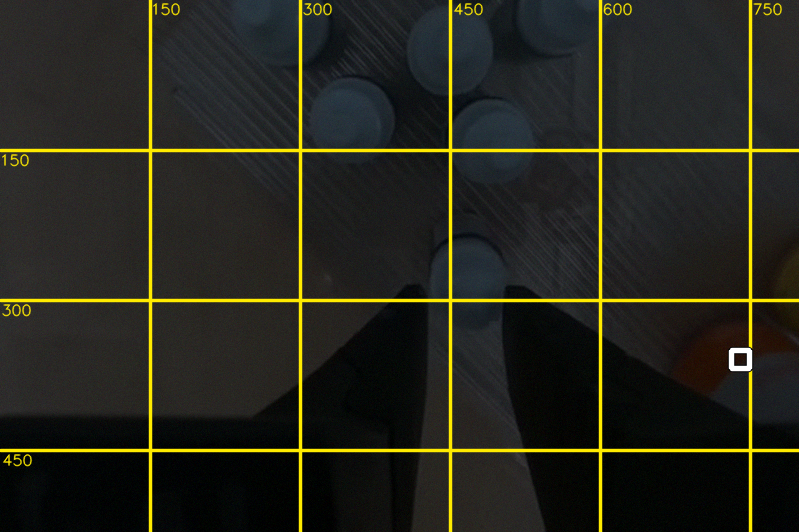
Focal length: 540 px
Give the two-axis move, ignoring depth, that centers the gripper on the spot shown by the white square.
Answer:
Right: 0.075 metres; down: 0.022 metres
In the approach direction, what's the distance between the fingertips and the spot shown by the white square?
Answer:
0.022 metres
